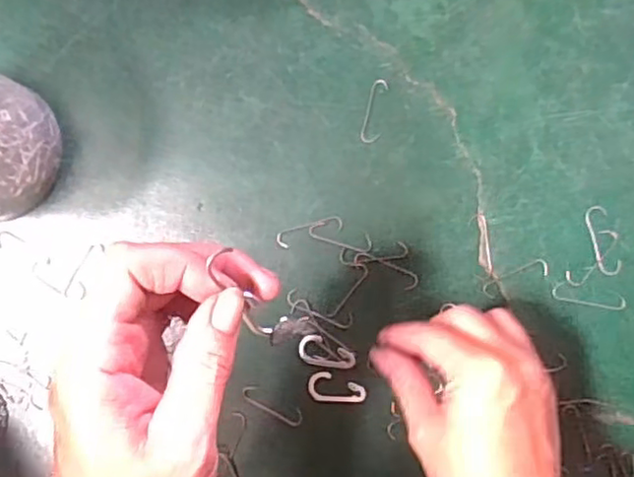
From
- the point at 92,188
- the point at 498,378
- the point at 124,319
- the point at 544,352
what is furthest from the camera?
the point at 92,188

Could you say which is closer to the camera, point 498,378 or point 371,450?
point 498,378

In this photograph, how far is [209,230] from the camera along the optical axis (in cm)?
43.7

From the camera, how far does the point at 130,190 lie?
1.460ft

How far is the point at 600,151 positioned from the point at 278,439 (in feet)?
0.899

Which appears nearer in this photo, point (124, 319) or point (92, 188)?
point (124, 319)

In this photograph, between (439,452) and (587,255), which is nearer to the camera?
(439,452)

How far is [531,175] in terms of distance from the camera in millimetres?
417

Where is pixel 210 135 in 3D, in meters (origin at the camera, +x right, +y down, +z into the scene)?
(-0.072, -0.069, 0.442)

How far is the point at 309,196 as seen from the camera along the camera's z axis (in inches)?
16.97

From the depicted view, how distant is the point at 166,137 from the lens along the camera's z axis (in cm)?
44.5

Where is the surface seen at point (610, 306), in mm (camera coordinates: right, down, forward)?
(181, 42, 405)

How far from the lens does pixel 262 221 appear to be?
17.02 inches

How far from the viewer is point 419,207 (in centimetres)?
42.3

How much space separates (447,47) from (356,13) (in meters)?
0.065

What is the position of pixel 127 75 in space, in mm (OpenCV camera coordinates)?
(-130, -112, 450)

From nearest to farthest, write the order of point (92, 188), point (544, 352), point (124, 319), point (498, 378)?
point (124, 319) → point (498, 378) → point (544, 352) → point (92, 188)

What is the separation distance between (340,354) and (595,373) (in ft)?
0.516

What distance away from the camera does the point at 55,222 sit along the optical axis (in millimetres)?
449

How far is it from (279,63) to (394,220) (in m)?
0.131

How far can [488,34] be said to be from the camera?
42.9cm

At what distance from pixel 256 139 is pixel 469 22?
0.159m
